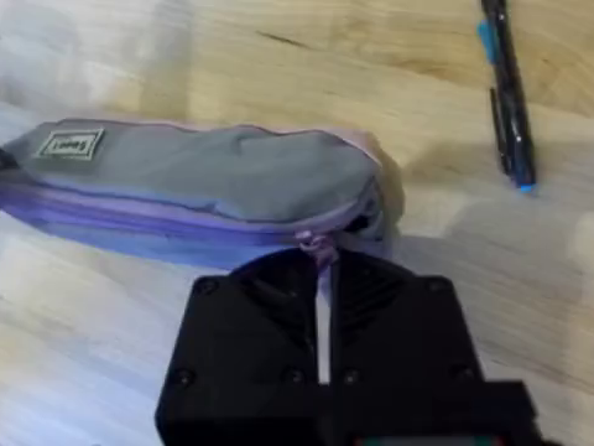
distance camera to the spot at pixel (82, 26): 31.3 cm
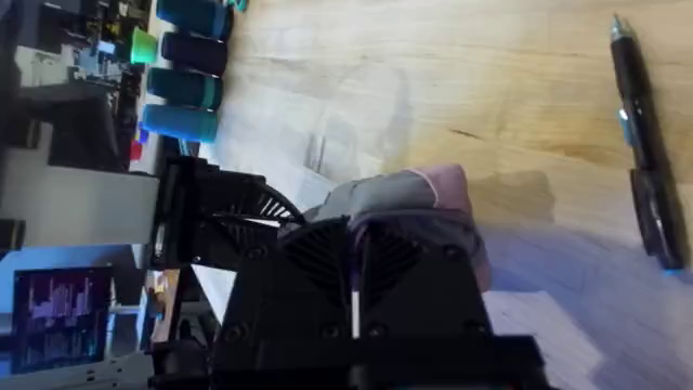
distance camera to the dark pen at (648, 141): 21.2 cm
